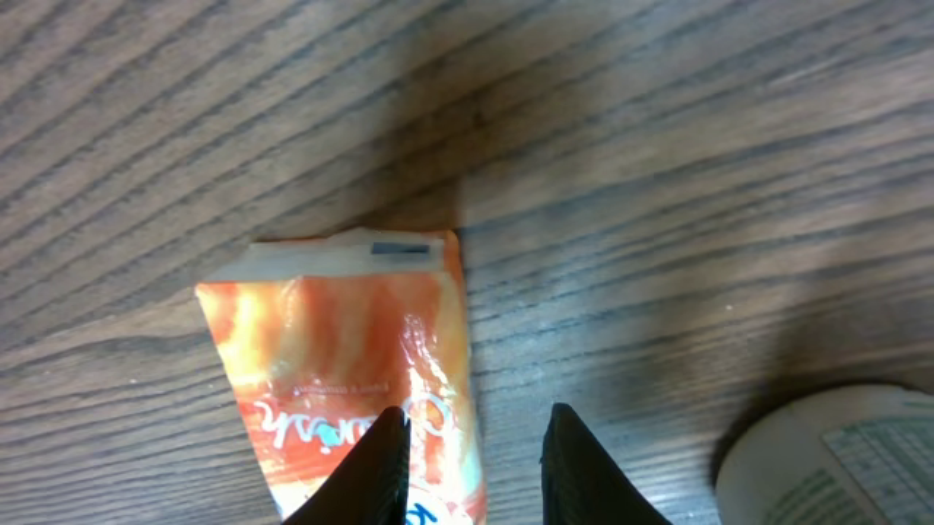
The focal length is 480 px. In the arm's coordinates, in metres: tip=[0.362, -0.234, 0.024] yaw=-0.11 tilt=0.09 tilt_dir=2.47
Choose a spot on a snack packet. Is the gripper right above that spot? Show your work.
Snack packet: at (336, 314)
Going straight down, the gripper lands at: (465, 417)
Error right in the picture ≈ -0.025 m
Error up in the picture ≈ 0.024 m
Picture right, in the arm's axes = (cos(yaw), sin(yaw)) = (cos(-0.11), sin(-0.11)) = (0.994, -0.110)
Picture up, in the arm's axes = (-sin(yaw), cos(yaw)) = (0.110, 0.994)
Move = error right · picture right + error up · picture up = -0.025 · (0.994, -0.110) + 0.024 · (0.110, 0.994) = (-0.022, 0.027) m
New position = tip + move = (0.362, -0.234) + (-0.022, 0.027) = (0.340, -0.207) m
Distance to move = √((-0.022)² + 0.027²) = 0.035 m
Lined up (within 0.02 m)? 0.035 ≥ 0.02, so no
